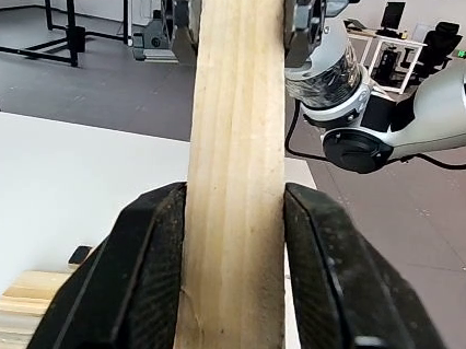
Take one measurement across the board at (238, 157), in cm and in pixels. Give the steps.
Real span ≈ 2.7 cm
Endpoints: (190, 157), (283, 157)
Span in pixels = 283 - 190 = 93 px
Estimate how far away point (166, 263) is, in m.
0.075
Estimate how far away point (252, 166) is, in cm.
9.6
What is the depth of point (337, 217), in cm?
7.2
